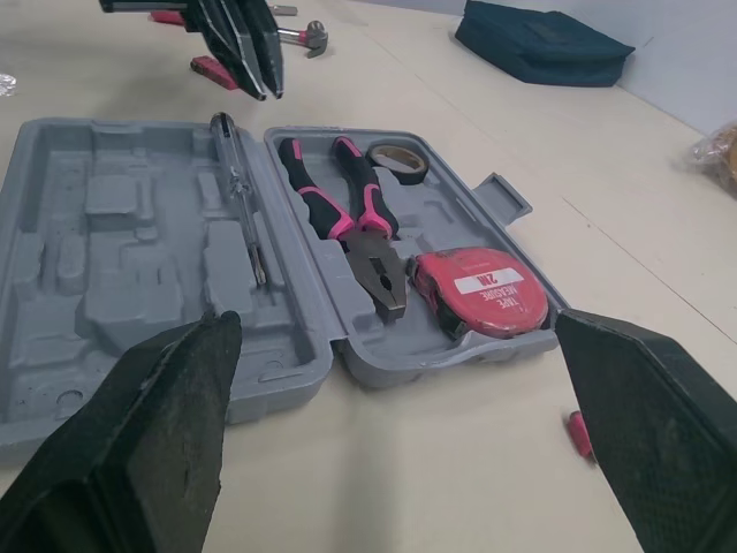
Work out how far the surface at (670, 265) is from the surface at (393, 267).
=> Just about 23.7 cm.
Work out how far the surface at (470, 209) is from the surface at (476, 508).
=> Just about 17.6 cm.
Work out how far the surface at (381, 535) is from the surface at (561, 427).
=> Just about 9.7 cm.
I'd like the distance from the camera to the surface at (670, 265).
=> I'd estimate 33.0 cm.
